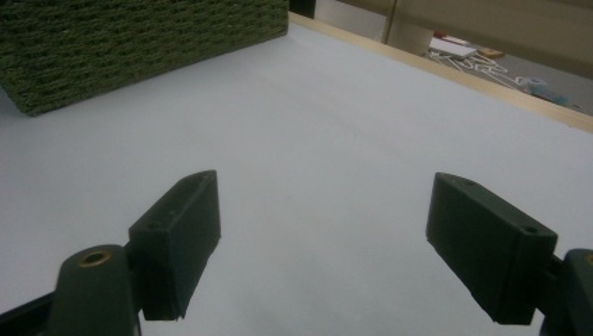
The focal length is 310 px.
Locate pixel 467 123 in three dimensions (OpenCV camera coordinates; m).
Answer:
(0.186, -0.048, 0.329)

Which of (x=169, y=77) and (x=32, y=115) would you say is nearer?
(x=32, y=115)

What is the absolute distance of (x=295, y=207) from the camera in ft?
0.770

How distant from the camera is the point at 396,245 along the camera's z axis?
0.213 m

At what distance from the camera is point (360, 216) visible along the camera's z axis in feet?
0.758

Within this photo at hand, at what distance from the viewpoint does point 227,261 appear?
7.87 inches

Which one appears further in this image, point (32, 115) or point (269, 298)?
point (32, 115)

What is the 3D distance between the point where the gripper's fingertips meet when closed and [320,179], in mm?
146

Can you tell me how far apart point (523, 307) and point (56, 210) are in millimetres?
277

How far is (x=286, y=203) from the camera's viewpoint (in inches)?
9.35

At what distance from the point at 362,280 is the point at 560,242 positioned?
15.2cm

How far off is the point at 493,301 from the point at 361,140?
0.235 m

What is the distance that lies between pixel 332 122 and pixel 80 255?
0.908 ft

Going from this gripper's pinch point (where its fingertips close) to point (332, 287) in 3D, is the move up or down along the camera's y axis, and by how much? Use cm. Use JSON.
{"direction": "down", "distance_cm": 6.8}

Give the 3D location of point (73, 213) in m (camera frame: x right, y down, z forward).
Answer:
(-0.164, 0.034, 0.222)

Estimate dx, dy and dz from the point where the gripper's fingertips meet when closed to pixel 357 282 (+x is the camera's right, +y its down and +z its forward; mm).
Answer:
(30, 66, 80)

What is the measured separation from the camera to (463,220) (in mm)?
82

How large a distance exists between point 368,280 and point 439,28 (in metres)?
1.529

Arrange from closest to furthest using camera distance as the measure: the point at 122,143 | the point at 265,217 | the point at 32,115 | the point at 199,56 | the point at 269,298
1. the point at 269,298
2. the point at 265,217
3. the point at 122,143
4. the point at 32,115
5. the point at 199,56

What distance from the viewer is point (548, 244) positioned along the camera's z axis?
0.066 meters

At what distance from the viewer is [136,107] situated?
1.075 feet

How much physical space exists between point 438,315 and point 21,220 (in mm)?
288

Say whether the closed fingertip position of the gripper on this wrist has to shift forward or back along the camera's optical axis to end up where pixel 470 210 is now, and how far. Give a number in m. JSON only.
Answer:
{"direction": "back", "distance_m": 0.032}

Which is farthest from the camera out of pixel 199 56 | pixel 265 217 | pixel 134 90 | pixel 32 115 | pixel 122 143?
pixel 199 56

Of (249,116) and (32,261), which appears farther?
(249,116)

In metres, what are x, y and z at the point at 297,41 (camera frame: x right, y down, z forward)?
(0.002, -0.199, 0.479)

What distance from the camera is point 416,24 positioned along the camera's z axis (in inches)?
57.47
